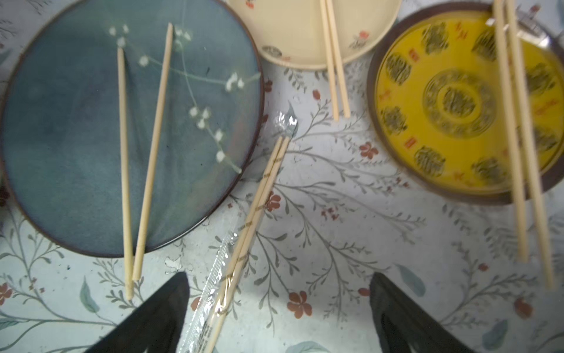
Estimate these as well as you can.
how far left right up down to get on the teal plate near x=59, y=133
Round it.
Left 19cm, up 4cm.

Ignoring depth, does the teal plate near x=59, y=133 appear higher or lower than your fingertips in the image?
Higher.

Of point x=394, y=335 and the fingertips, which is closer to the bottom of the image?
Point x=394, y=335.

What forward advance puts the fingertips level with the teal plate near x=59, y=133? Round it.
~10cm.

